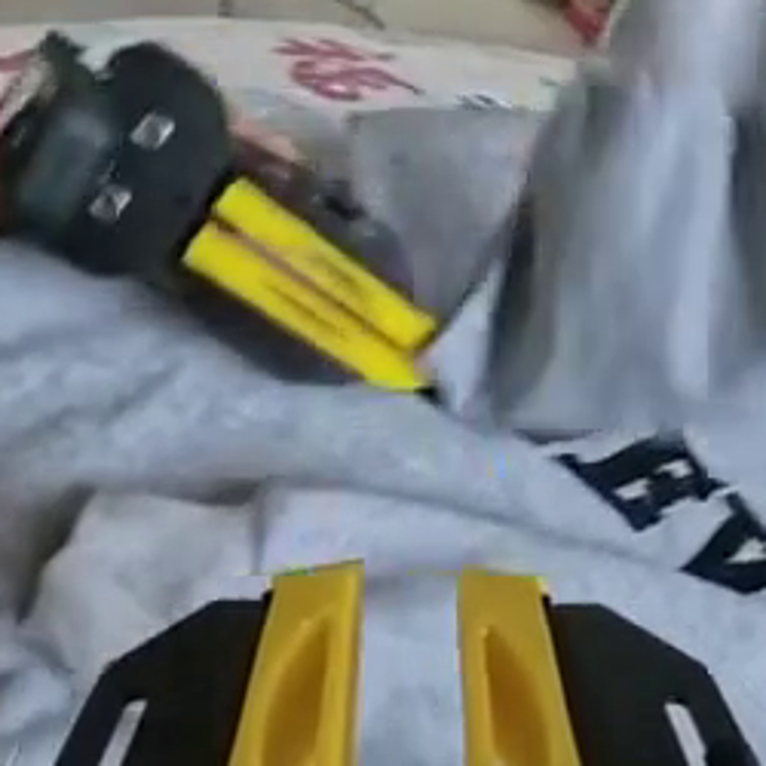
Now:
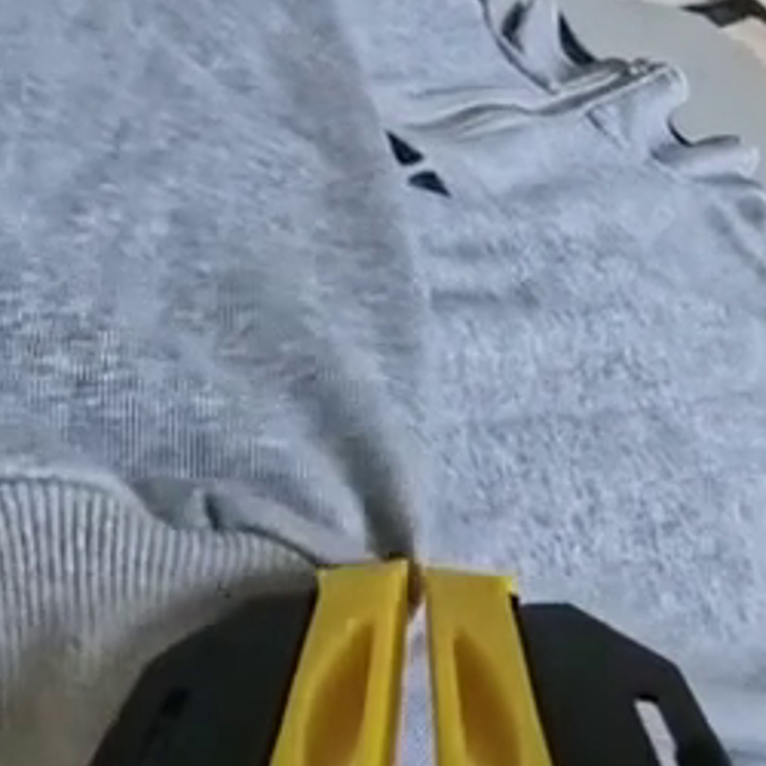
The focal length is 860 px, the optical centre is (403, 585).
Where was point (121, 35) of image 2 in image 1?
[582, 452]
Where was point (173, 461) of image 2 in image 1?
out of view
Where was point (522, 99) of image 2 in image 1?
out of view
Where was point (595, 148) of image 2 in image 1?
out of view
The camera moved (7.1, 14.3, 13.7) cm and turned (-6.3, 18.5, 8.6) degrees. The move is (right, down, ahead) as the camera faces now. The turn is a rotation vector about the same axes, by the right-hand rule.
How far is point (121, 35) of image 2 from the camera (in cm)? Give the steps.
Same point in image 1: (582, 452)
Lens distortion: too large to triangulate
Depth by eye ≈ 38.6 cm
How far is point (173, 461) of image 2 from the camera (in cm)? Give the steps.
Same point in image 1: out of view, so can't triangulate
Depth by eye ≈ 25.0 cm
